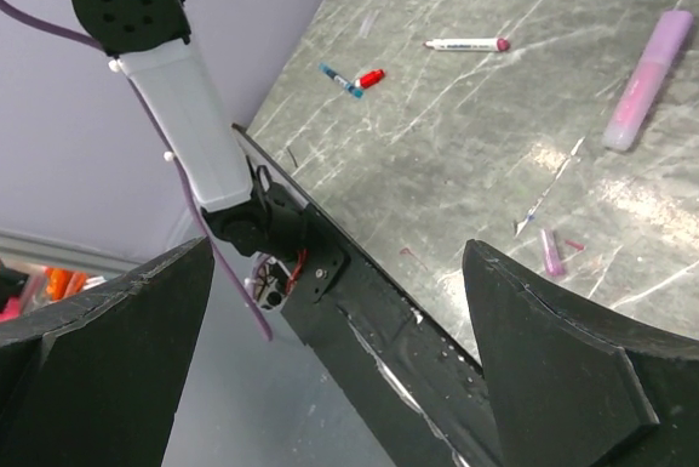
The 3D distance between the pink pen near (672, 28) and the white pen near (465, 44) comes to 20.3 centimeters.
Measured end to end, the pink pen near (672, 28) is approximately 11.8 centimeters.
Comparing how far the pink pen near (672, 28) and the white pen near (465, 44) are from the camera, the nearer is the pink pen.
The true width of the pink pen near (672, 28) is 2.2 centimeters.
